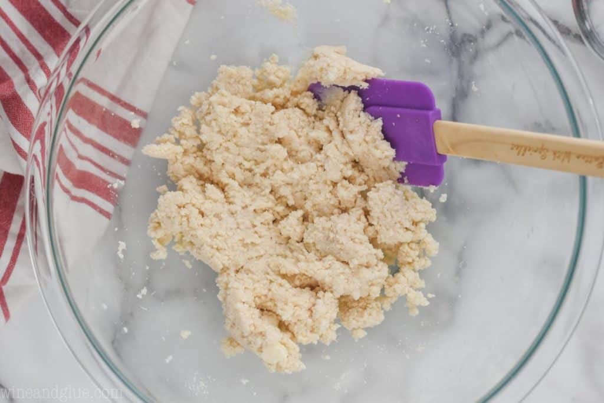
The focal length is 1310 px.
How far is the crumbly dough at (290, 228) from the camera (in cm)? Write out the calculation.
Edge pixels: (276, 59), (276, 372)
True size: about 14.4 cm
Apparent size = 372 - 59 = 313 px
Distance from the camera = focal length * true size / apparent size = 1310 * 14.4 / 313 = 60.3 cm
